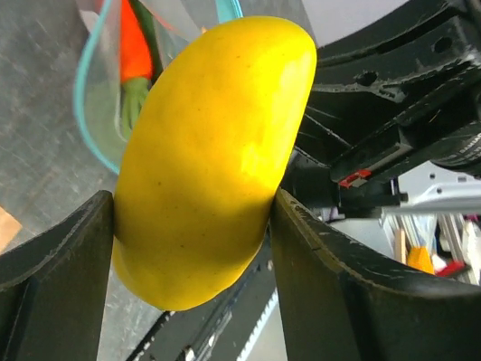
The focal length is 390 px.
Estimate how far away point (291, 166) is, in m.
0.57
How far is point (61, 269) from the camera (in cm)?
8.2
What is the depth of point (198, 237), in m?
0.13
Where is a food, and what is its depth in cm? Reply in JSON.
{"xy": [211, 142], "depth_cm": 11.9}
